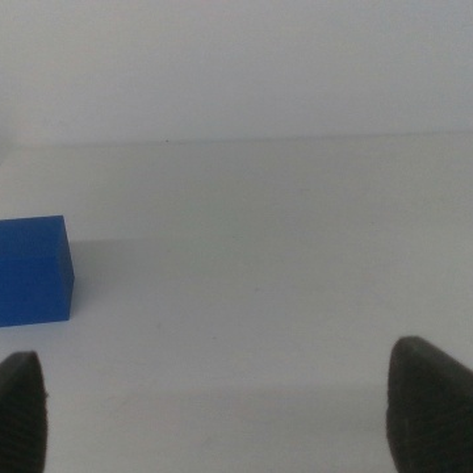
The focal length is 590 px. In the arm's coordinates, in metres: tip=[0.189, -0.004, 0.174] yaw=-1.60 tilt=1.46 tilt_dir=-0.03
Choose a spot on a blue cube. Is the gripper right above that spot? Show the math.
Blue cube: at (22, 270)
Going straight down, the gripper lands: below the image
Error right in the image: about -0.116 m
Error up in the image: about 0.223 m
Image right, in the arm's axes = (cos(yaw), sin(yaw)) = (cos(-1.60), sin(-1.60)) = (-0.029, -1.000)
Image up, in the arm's axes = (-sin(yaw), cos(yaw)) = (1.000, -0.029)
Move = error right * image right + error up * image up = -0.116 * (-0.029, -1.000) + 0.223 * (1.000, -0.029) = (0.226, 0.110) m
Goal = tip + move = (0.189, -0.004) + (0.226, 0.110) = (0.415, 0.106) m
Length of the move = sqrt(0.226^2 + 0.110^2) = 0.251 m
Lined up (within 0.02 m)? 0.251 >= 0.02, so no
